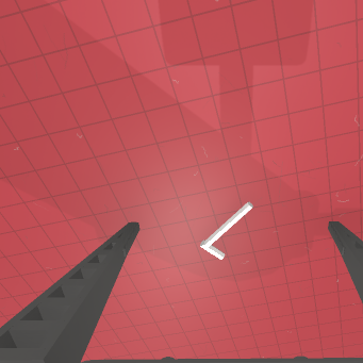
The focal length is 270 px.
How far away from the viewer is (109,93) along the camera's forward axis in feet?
0.421

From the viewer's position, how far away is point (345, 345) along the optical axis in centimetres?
19.9

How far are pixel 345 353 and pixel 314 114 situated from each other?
0.203 m

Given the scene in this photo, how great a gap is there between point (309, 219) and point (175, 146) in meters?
0.086

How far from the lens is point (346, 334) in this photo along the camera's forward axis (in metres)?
0.192

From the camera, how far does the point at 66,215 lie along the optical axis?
169mm

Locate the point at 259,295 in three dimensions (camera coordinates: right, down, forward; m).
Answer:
(0.054, 0.076, 0.182)

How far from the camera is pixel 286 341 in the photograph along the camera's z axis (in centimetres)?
20.4

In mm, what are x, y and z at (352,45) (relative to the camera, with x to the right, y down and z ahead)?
(72, -58, 99)

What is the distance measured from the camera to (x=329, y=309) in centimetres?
18.1

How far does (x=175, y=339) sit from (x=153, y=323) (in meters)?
0.023

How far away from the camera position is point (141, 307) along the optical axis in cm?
20.2

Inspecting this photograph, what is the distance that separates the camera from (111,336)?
8.80 inches

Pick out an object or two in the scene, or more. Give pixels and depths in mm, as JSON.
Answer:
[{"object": "hex key", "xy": [223, 229], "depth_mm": 153}]
